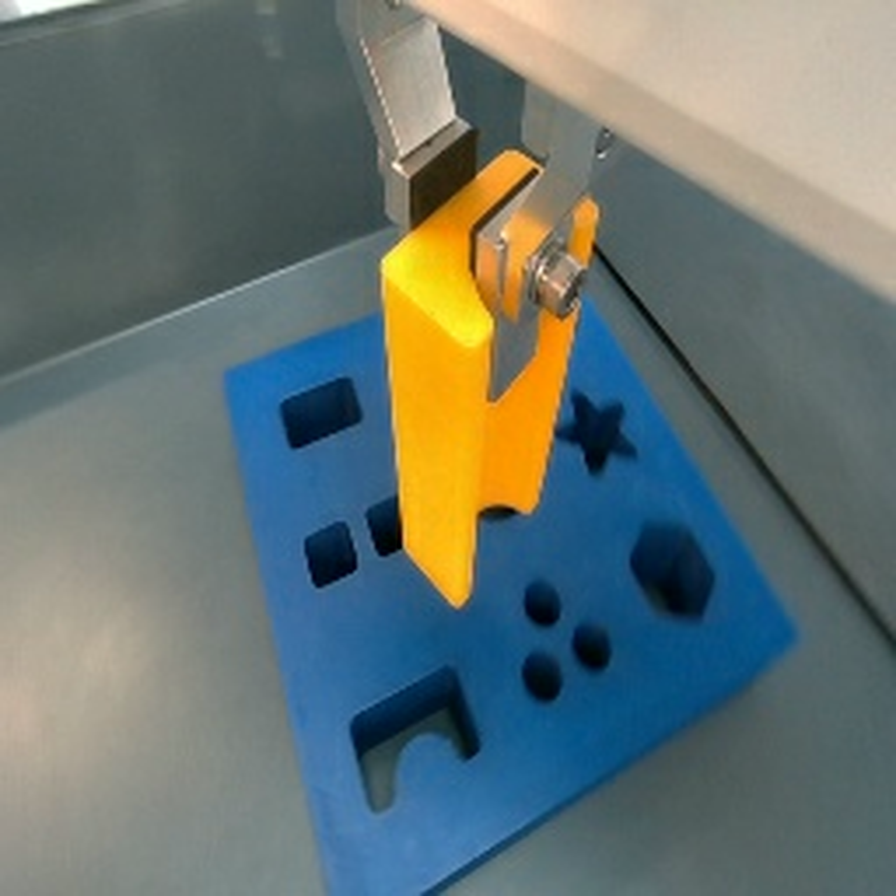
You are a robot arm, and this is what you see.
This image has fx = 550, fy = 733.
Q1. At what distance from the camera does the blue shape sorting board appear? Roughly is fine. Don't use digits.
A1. Two hundred fifty-eight millimetres

